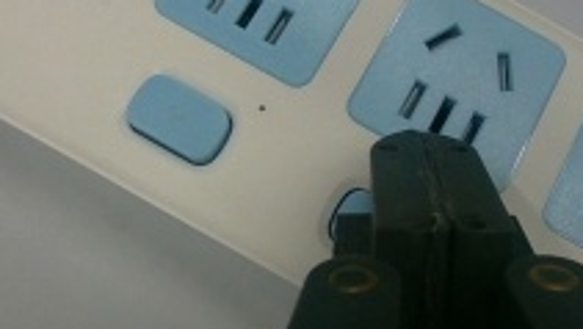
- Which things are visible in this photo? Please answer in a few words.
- Power strip, sockets, switches, gripper, grey surface
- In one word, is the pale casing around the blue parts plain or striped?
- Plain
- Which is at a greater distance from the camera, the spot at pixel (567, 95) or the spot at pixel (29, 150)?
- the spot at pixel (29, 150)
- What's the distance to the spot at pixel (324, 250) from the camera position? Roughly is fine.
- 0.11 metres
- Judge whether the blue button @ (180, 117) lies more than 0.3 metres away from the camera.
- no
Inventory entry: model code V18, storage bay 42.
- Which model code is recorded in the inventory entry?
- The recorded model code is V18.
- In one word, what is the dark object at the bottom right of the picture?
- Gripper
